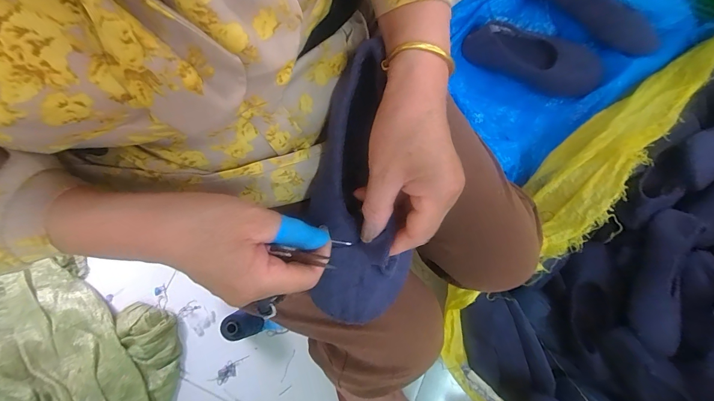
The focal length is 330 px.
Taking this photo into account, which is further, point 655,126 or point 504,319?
point 504,319

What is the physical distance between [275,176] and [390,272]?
13.2 centimetres

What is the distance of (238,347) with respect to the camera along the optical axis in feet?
2.445

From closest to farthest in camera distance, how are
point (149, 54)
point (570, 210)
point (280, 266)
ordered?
point (149, 54) < point (280, 266) < point (570, 210)

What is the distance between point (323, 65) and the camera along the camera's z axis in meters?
0.295

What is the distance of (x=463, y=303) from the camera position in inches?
19.32

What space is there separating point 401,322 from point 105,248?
244mm

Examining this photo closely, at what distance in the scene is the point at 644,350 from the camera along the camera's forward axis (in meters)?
0.594

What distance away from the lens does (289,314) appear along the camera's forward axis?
0.319 metres

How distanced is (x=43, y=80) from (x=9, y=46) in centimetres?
1.5

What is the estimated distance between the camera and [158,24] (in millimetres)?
163

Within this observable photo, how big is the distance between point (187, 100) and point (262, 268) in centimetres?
10.9

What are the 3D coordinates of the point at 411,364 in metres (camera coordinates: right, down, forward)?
(0.053, 0.159, 0.324)

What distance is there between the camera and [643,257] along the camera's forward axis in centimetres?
63.1

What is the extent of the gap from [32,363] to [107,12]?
94.1 cm

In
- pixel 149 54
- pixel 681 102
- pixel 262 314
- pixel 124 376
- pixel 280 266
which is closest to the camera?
pixel 149 54

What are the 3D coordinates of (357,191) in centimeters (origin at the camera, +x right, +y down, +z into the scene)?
(0.0, -0.8, 29.0)

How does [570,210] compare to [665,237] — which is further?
[665,237]

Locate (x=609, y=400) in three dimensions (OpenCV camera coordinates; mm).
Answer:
(459, 365, 607)

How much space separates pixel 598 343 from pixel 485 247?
20.47 inches

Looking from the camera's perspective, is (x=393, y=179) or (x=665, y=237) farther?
(x=665, y=237)

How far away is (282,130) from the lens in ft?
0.915

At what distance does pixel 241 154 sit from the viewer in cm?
28.1
